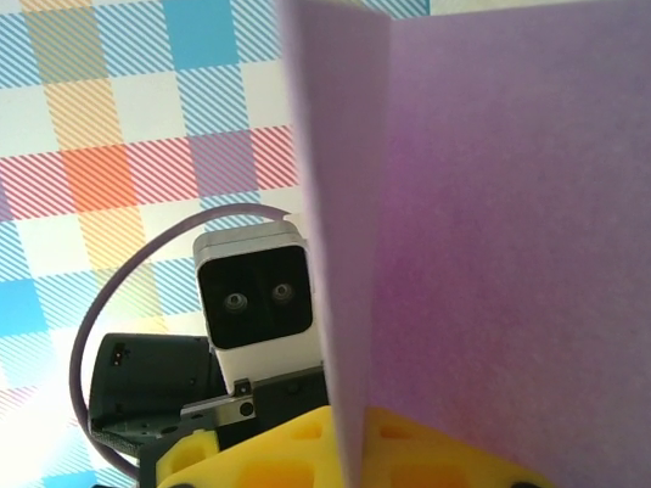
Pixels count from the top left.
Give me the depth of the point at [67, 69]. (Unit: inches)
around 24.6 in
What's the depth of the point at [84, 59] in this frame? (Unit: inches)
around 24.5 in
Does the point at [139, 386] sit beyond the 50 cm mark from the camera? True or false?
false
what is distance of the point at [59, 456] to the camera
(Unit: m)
around 0.778 m
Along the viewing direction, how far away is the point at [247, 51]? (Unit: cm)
around 63.6 cm
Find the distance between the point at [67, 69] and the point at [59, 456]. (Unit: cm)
around 59.6 cm
